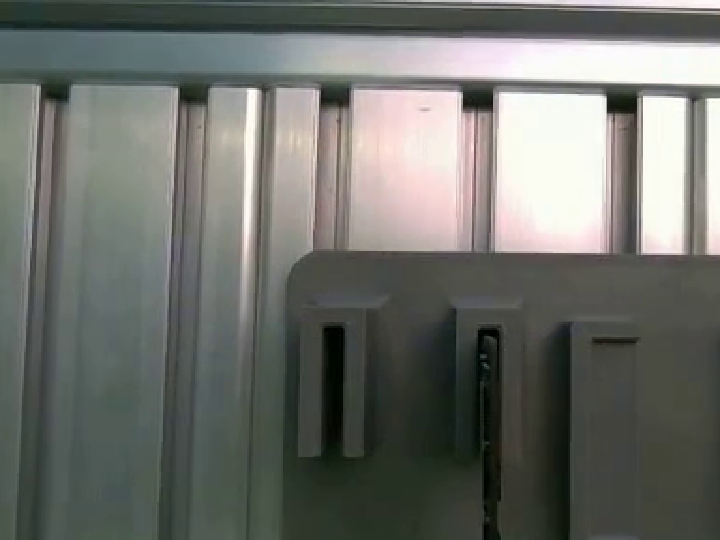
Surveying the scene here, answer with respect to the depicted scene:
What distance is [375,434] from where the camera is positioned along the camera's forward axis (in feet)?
0.632

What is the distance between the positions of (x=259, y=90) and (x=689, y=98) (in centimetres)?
11.8

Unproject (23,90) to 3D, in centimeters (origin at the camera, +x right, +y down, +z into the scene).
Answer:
(-9.3, -5.0, 21.4)

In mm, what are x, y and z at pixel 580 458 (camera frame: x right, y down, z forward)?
(54, 46, 177)

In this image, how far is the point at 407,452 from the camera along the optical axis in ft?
0.630

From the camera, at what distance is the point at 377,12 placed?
8.09 inches

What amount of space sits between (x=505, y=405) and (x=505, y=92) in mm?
84

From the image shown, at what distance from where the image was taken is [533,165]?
0.647ft

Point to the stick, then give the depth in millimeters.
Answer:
(486,432), 169 millimeters

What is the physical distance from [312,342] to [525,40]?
10.0cm

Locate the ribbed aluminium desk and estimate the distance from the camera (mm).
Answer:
(57, 375), 208 mm

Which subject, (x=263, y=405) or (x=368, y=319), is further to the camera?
(x=263, y=405)

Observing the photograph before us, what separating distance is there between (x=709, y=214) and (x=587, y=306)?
0.141 ft

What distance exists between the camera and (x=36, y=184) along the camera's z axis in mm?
212

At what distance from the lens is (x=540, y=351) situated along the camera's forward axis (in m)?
0.188

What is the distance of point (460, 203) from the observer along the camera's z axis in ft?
0.654

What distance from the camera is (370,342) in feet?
0.600

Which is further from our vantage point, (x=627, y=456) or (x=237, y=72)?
(x=237, y=72)
